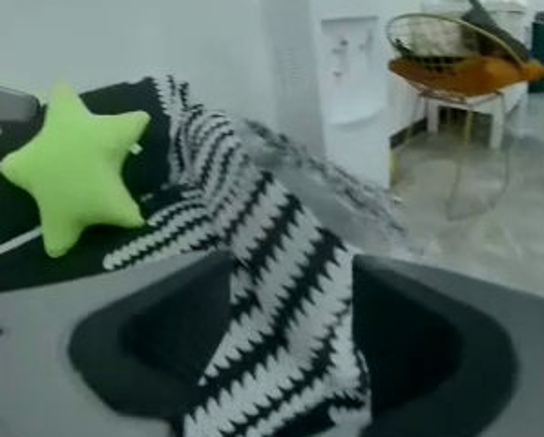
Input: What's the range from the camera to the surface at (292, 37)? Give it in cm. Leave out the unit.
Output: 65.8
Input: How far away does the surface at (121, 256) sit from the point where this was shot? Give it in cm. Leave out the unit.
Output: 51.0
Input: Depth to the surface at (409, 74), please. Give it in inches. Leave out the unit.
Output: 34.6
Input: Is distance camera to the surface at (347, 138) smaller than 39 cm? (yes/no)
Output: no
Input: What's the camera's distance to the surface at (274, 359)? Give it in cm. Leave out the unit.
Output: 36.5
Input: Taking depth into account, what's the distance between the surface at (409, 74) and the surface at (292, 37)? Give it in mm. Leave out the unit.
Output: 526
